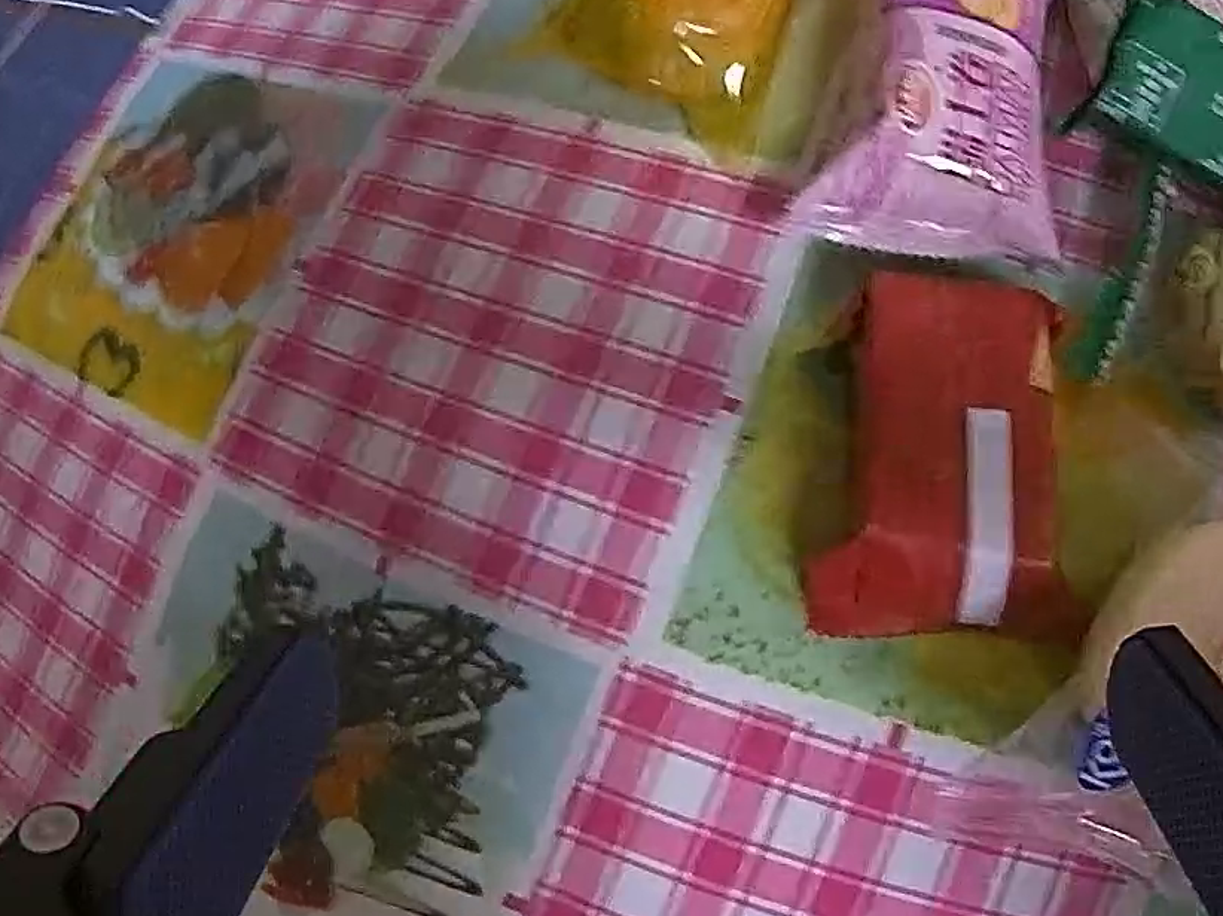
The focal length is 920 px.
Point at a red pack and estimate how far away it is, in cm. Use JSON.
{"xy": [955, 481], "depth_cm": 17.5}
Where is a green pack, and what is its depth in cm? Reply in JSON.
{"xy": [1195, 91], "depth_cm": 20.1}
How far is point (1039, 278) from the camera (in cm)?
21.8
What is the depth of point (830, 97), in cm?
24.3
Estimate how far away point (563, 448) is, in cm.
21.1
